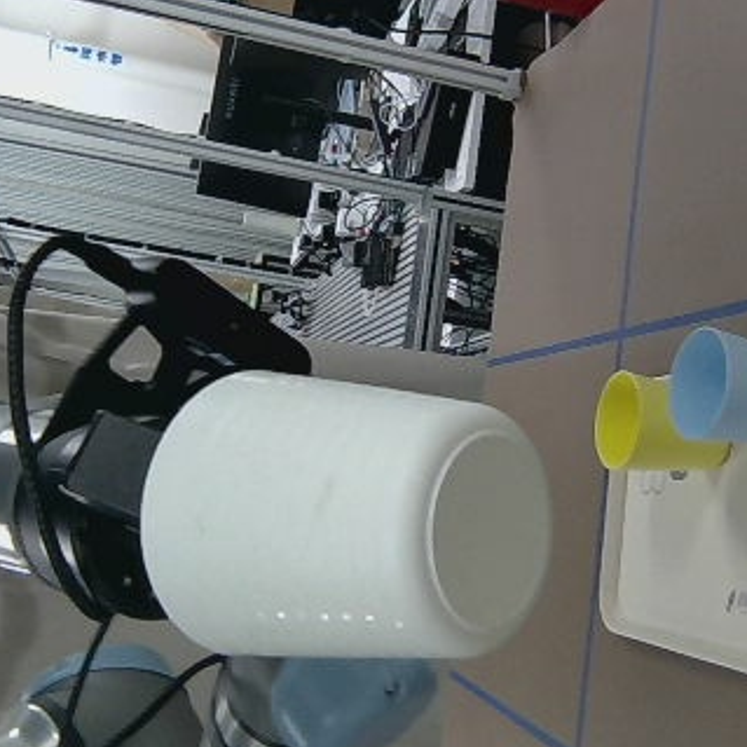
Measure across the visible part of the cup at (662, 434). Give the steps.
True size ≈ 6.9 cm
Opposite edges: (662, 378), (662, 469)
Size in pixels = 469 − 378 = 91 px
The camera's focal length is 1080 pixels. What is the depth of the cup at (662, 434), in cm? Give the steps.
Depth = focal length × true size / size in pixels = 1080 × 6.9 / 91 = 81.9 cm
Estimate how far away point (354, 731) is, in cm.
43.9
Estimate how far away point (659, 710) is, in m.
0.867
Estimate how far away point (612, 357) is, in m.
1.065
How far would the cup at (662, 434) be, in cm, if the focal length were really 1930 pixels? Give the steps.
Depth = focal length × true size / size in pixels = 1930 × 6.9 / 91 = 146.3 cm
